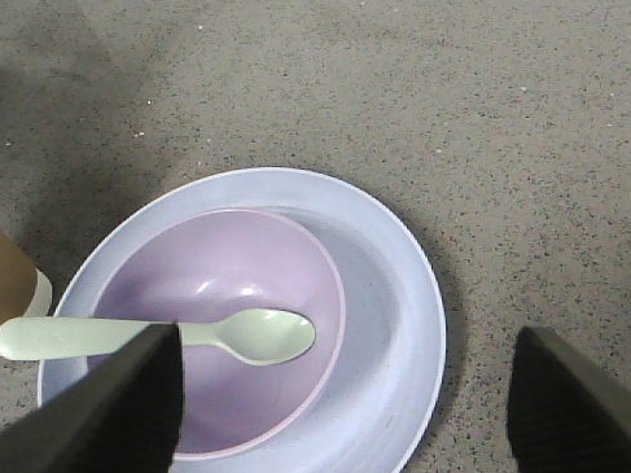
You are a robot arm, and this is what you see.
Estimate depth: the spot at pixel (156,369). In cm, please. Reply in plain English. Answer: Its depth is about 10.5 centimetres.
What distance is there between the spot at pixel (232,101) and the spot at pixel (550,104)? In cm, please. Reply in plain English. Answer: approx 23.7 centimetres
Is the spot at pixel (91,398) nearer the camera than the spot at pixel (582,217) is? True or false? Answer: True.
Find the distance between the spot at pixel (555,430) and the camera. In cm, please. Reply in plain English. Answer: It's about 9.9 centimetres away.
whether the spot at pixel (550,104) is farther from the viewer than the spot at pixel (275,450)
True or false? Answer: True.
